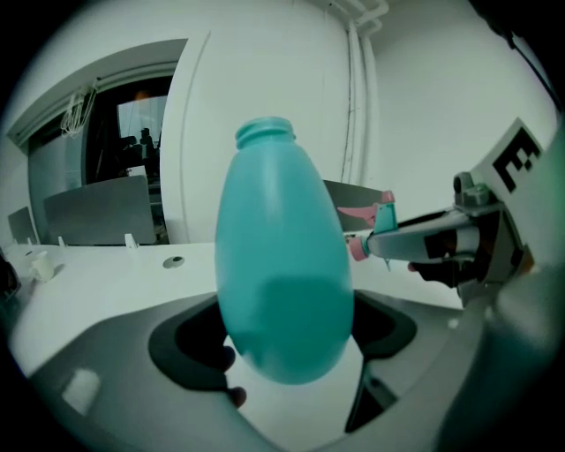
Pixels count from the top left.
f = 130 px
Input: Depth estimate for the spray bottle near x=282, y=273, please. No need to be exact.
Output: 6 cm
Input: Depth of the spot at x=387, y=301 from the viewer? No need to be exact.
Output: 6 cm
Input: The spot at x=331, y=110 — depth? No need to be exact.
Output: 66 cm
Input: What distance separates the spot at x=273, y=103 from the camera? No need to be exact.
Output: 54 cm
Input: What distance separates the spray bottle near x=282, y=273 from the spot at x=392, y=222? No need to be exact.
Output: 15 cm
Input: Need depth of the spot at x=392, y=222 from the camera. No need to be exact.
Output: 13 cm
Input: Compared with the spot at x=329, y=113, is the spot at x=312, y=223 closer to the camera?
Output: yes
